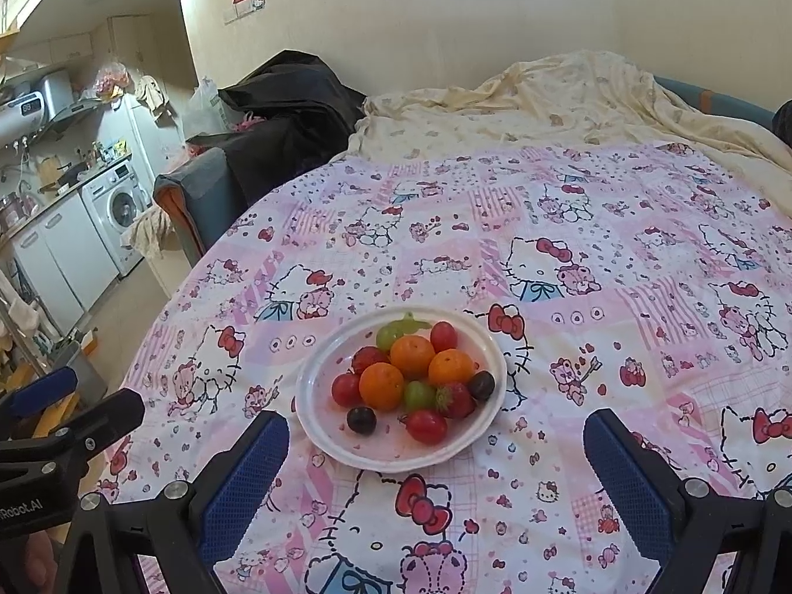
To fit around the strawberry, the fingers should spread 31 mm.
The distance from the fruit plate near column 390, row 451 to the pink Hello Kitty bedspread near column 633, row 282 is 324 mm.
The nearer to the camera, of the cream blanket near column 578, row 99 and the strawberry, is the strawberry.
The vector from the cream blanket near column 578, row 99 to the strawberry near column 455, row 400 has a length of 1338 mm.
